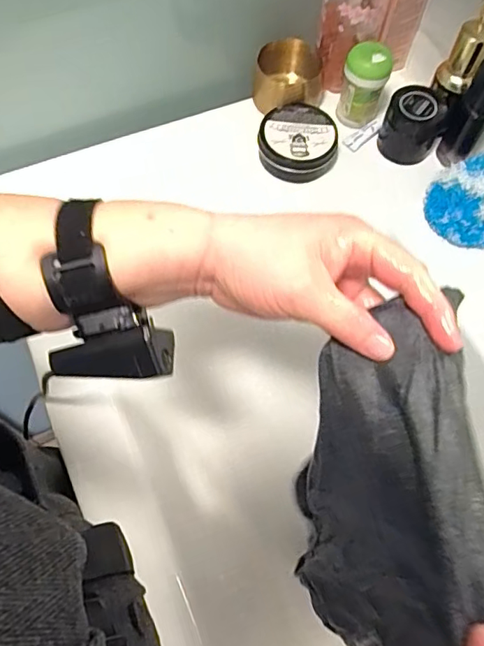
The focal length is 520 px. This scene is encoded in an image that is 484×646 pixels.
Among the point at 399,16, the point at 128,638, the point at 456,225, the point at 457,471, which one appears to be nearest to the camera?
the point at 457,471

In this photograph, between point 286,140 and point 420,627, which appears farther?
point 286,140

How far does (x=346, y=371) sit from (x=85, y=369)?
0.150 m

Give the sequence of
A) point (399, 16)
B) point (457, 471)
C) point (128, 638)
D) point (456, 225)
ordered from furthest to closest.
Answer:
point (399, 16), point (456, 225), point (128, 638), point (457, 471)

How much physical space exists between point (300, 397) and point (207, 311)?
139 mm

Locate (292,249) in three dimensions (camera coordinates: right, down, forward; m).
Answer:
(0.025, -0.036, 0.258)

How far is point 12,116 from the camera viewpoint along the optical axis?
0.803 m

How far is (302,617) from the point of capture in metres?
0.491

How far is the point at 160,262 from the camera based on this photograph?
10.93 inches

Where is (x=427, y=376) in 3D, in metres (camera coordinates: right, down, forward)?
(0.093, 0.027, 0.261)

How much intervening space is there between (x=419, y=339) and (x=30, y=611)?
0.207 meters

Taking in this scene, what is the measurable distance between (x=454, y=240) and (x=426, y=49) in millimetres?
258

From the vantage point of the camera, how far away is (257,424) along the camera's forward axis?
1.811ft

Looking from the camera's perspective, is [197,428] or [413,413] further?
[197,428]

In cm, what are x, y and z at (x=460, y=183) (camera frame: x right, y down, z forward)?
(20.9, -13.4, 49.7)

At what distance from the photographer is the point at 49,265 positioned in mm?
279

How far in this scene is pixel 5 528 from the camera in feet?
0.563

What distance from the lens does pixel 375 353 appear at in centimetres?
26.9

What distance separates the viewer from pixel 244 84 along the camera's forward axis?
59.1 centimetres

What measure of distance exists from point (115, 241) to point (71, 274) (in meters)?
0.030

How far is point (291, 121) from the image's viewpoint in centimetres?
55.1

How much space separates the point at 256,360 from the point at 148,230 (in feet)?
0.974

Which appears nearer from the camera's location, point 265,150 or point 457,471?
point 457,471
